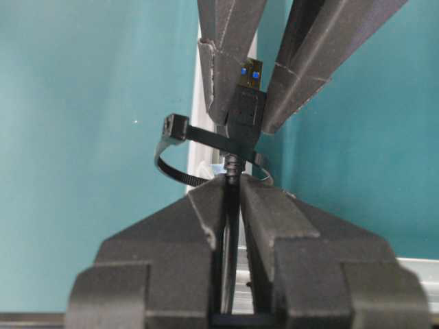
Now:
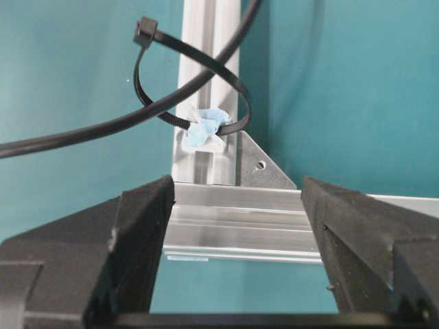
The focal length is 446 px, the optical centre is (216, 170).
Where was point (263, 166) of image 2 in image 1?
hidden
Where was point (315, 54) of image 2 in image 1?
[330, 94]
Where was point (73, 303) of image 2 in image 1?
on the gripper
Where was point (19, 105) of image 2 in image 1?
[21, 148]
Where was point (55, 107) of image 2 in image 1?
[59, 151]
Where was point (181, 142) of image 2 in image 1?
hidden
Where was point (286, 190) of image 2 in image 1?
hidden
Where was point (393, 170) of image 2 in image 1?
[410, 221]
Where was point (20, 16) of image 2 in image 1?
[23, 49]
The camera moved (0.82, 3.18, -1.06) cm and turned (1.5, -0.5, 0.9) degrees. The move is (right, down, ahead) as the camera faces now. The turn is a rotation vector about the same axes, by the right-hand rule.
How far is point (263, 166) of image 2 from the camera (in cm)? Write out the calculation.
Same point in image 1: hidden, so can't triangulate
Depth by eye ≈ 21.5 cm
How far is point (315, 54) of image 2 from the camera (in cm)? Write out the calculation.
Same point in image 1: (330, 94)
Lens distortion: small
With the camera's turn undone = (330, 94) rotated by (-1.5, 0.5, -0.9) degrees = (333, 104)
Shift in y = 104 - 54 = 50 px
Pixels from centre = 104 - 170 = -66 px
Depth = (focal length · move down - pixels from centre · move ahead) / shift = (446 · 3.18 - (-66) · (-1.06)) / 50 = (1418.28 - 69.96) / 50 = 1348.32 / 50 = 27.0 cm
